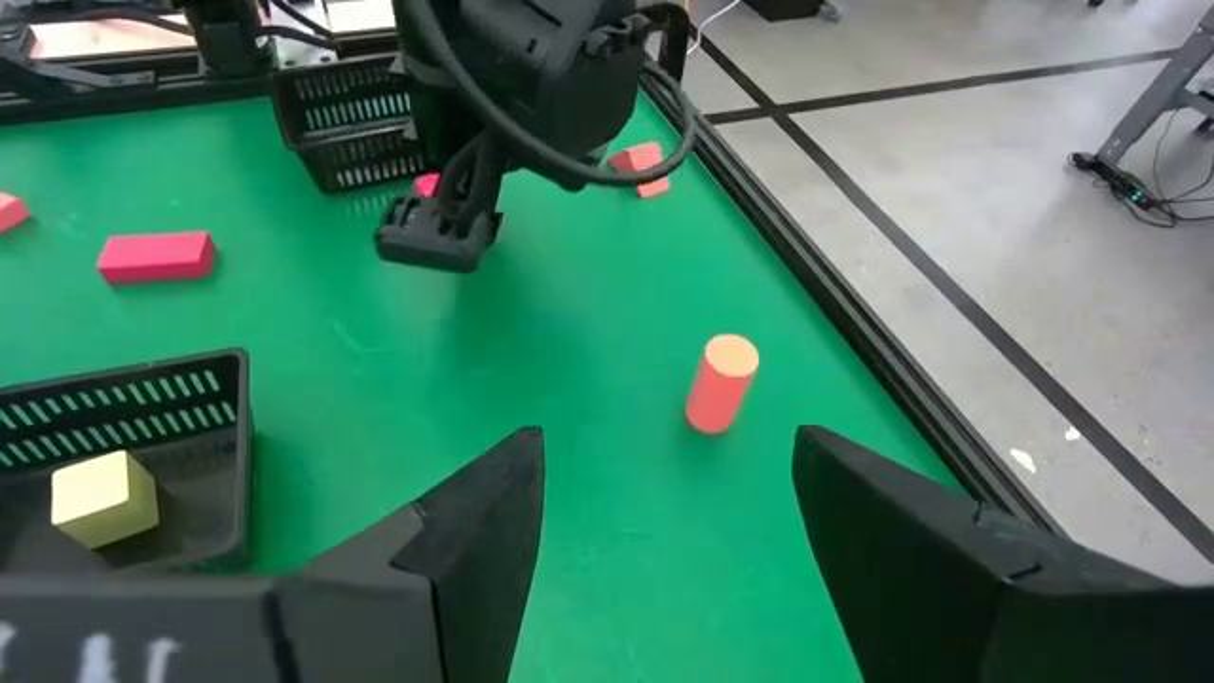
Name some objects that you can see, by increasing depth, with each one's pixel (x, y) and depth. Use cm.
- yellow cube block: [99, 501]; 27.7 cm
- red cylinder block: [729, 363]; 32.6 cm
- black plastic basket: [188, 420]; 32.6 cm
- red block: [188, 255]; 40.2 cm
- red block: [14, 211]; 42.2 cm

